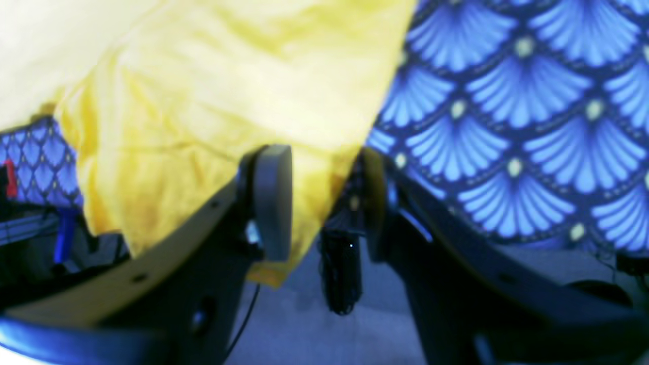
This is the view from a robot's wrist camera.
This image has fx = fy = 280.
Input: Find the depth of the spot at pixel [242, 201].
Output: 8.5 cm
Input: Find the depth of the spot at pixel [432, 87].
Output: 10.3 cm
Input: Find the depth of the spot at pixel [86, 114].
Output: 16.8 cm
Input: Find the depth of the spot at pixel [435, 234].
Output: 6.9 cm
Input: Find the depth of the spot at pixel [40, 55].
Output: 19.5 cm
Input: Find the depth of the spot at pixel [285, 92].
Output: 12.5 cm
